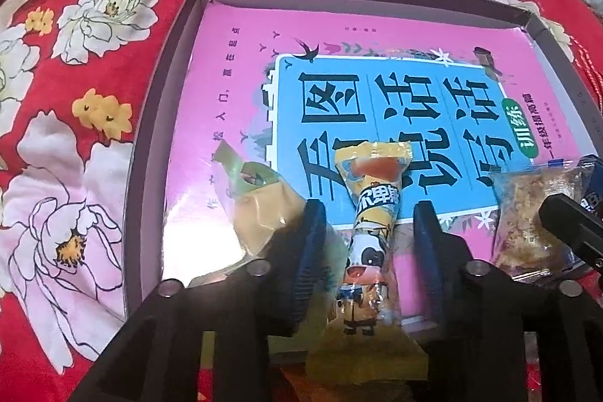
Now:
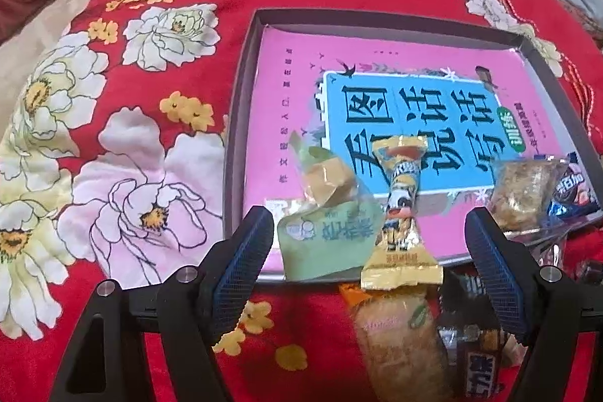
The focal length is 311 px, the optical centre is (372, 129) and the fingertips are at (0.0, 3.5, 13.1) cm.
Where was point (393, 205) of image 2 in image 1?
[355, 260]
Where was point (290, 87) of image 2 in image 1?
[232, 76]
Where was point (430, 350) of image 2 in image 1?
out of view
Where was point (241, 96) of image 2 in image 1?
[163, 93]
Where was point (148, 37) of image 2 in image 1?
[77, 24]
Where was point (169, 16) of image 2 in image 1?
out of view
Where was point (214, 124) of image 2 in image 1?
[130, 131]
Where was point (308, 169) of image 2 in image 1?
[239, 199]
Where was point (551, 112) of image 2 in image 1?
[567, 106]
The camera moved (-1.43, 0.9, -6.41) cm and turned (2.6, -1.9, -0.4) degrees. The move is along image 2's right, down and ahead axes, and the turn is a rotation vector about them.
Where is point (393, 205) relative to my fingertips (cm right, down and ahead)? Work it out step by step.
Match in image 1: (355, 260)
Lens distortion: small
With the camera's turn undone = (355, 260) rotated by (-2.6, 1.9, 0.4) degrees = (364, 277)
Shift in y = 277 - 205 = 72 px
Pixels from centre = 277 - 129 = 148 px
Depth = (focal length * move down - pixels from centre * move ahead) / shift = (311 * 0.9 - 148 * (-6.41)) / 72 = (279.9 - (-948.68)) / 72 = 1228.58 / 72 = 17.1 cm
Right of the camera = (x - centre x) * depth / focal length = (393 - 372) * 17.1 / 311 = 1.2 cm
Down from the camera = (y - centre y) * depth / focal length = (205 - 129) * 17.1 / 311 = 4.2 cm
From the fingertips = (right, down, depth) - fingertips = (1.2, 4.2, 17.1) - (0.0, 3.5, 13.1) = (1.2, 0.7, 4.0) cm
Would closing now pinch that exact spot? no
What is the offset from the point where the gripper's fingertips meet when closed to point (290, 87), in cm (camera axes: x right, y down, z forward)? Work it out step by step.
Match in image 1: (232, 76)
Lens distortion: too large to triangulate
Depth: about 24.3 cm
Right of the camera: about -6.6 cm
Down from the camera: about -3.4 cm
From the fingertips = (right, down, depth) - fingertips = (-6.6, -3.4, 24.3) - (0.0, 3.5, 13.1) = (-6.6, -6.9, 11.2) cm
Would closing now pinch that exact spot? no
